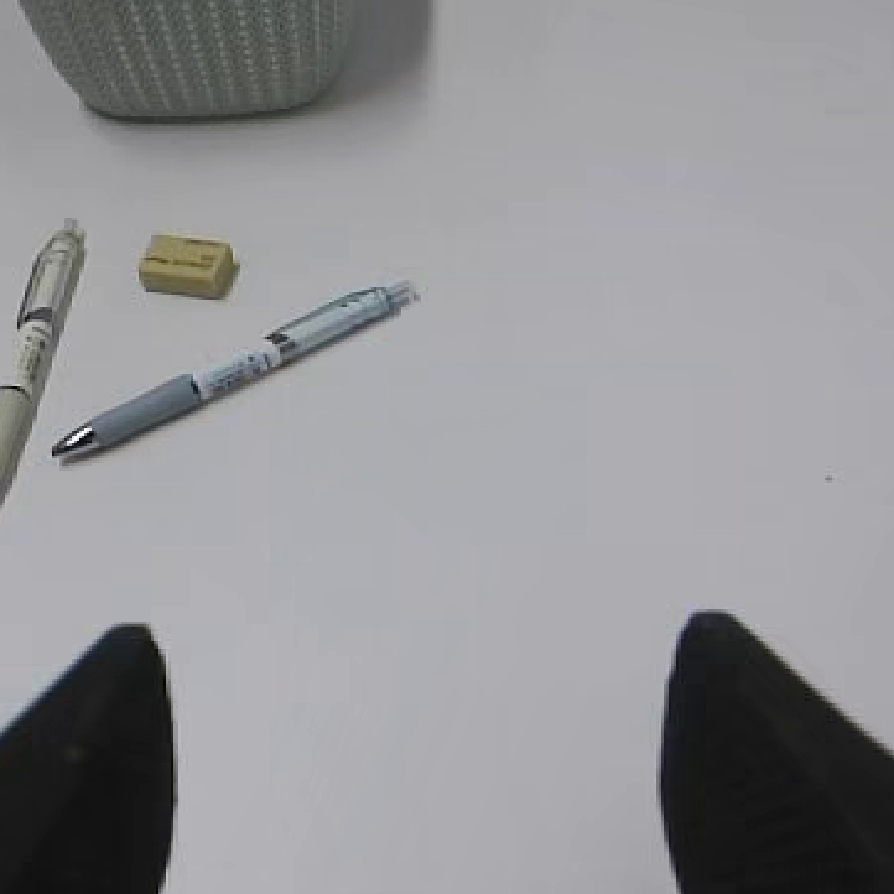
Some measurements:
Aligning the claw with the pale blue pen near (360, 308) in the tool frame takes 1.6 cm left and 6.2 cm down.
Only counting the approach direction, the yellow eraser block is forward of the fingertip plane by 35.5 cm.
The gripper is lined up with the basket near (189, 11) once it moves 8.3 cm left and 3.5 cm up.
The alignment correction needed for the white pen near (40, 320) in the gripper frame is 13.5 cm left and 6.8 cm down.
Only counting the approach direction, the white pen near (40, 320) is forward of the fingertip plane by 33.8 cm.
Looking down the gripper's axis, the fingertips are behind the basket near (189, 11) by 41.2 cm.
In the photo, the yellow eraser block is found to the left of the gripper.
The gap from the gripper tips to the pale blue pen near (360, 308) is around 34.0 cm.
